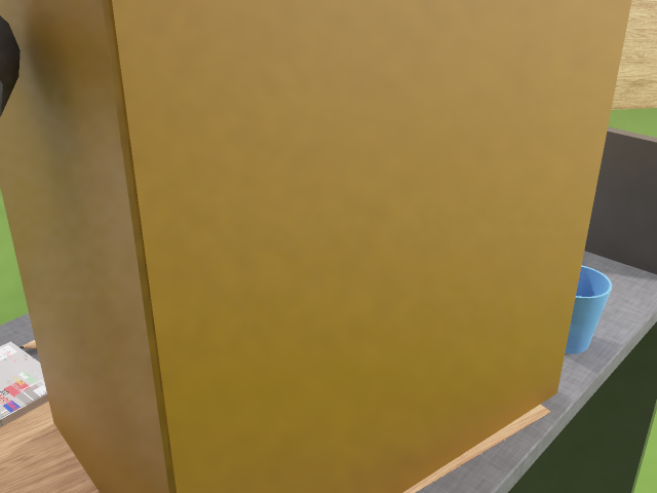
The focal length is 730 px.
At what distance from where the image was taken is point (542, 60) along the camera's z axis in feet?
2.02

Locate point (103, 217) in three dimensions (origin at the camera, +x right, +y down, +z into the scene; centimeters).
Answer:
(-14.6, -1.9, 47.4)

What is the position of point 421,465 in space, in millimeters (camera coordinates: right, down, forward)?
(94, 223, 743)

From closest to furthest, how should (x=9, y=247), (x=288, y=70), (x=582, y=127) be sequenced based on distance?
(x=288, y=70)
(x=582, y=127)
(x=9, y=247)

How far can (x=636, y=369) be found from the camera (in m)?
1.21

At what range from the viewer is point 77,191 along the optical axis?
1.648ft

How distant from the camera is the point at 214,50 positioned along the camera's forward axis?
42.1 cm

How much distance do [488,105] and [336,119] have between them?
15.9 cm

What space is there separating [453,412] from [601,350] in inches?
12.37

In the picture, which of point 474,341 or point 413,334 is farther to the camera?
point 474,341

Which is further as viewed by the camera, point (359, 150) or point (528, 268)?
point (528, 268)

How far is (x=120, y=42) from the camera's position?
38.5 cm

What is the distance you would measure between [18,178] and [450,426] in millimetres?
475

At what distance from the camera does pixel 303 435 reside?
0.61m

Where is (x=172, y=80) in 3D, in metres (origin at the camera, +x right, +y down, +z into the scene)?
(-0.088, -0.093, 0.412)

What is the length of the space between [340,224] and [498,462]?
384 millimetres

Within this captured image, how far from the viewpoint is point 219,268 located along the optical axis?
1.587ft

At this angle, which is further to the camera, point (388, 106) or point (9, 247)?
point (9, 247)

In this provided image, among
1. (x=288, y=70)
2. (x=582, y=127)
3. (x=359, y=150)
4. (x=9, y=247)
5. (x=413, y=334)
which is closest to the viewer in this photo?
(x=288, y=70)

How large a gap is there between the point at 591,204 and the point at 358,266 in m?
0.32

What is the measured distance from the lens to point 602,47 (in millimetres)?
664

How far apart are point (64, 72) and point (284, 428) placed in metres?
0.32

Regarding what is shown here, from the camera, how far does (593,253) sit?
1.19 meters
